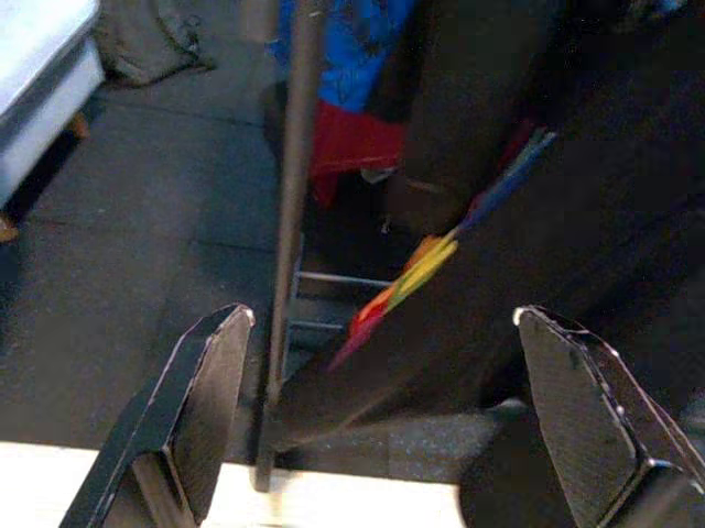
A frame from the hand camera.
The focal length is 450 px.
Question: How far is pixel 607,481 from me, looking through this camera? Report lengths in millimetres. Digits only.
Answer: 73

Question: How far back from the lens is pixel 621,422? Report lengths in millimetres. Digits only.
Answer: 70

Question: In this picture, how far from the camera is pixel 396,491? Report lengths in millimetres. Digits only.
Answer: 729

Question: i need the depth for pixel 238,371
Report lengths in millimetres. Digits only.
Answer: 103

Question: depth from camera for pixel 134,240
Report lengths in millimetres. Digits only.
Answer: 906

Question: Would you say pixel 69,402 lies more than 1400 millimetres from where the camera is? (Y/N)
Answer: N.

